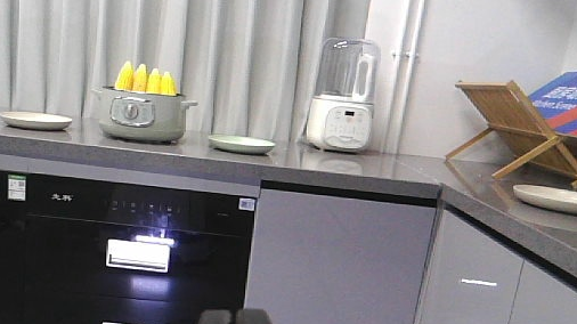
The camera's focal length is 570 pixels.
the pot measured width	0.4 feet
the wooden rack located at (511, 114) → the pot located at (130, 114) length	3.6 feet
length (the pot)	0.8 feet
